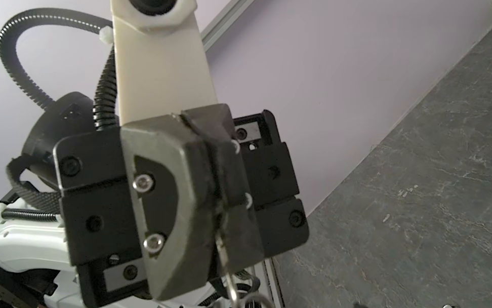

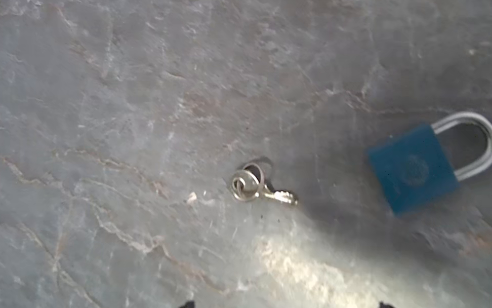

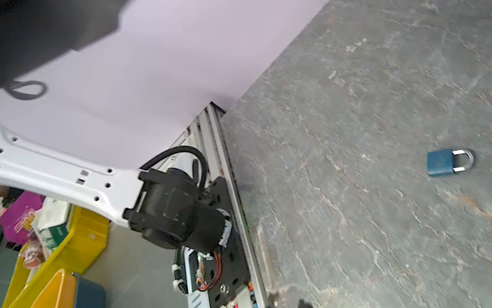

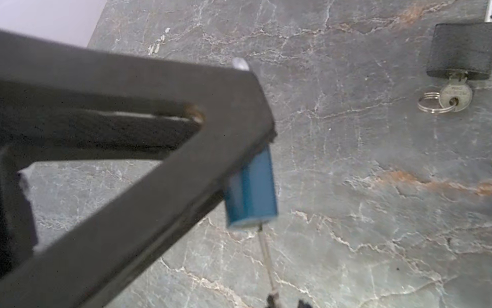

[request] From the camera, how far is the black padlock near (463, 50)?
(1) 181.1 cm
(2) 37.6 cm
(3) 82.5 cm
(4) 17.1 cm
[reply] (4) 17.1 cm
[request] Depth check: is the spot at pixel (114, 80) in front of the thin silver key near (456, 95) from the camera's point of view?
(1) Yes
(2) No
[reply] (1) Yes
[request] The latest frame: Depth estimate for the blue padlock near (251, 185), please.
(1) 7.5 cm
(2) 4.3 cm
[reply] (1) 7.5 cm
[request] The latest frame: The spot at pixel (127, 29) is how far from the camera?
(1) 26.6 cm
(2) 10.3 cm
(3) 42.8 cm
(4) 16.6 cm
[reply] (3) 42.8 cm
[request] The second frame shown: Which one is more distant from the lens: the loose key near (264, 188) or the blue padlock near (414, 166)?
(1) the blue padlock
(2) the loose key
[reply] (2) the loose key
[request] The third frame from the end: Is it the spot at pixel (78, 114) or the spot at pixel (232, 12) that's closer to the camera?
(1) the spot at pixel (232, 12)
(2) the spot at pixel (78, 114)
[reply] (1) the spot at pixel (232, 12)
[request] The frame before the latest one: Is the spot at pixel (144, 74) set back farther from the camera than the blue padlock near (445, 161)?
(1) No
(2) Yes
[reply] (2) Yes
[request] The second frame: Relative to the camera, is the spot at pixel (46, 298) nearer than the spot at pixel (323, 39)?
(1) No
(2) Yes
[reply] (1) No
